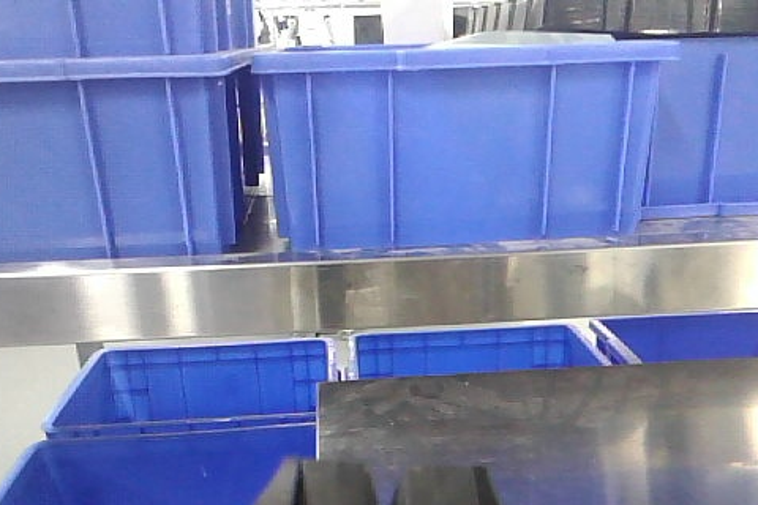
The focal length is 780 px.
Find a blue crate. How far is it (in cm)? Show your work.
Location: (403, 145)
Edge pixels: (270, 150), (647, 137)
Size in pixels = sqrt((647 - 270)^2 + (150 - 137)^2) = 377 px
Physical size ≈ 32.0 cm
Depth = focal length * physical size / size in pixels = 780 * 32.0 / 377 = 66.2 cm
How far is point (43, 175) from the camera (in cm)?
62.9
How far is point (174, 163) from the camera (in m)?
0.636
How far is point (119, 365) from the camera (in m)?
1.404
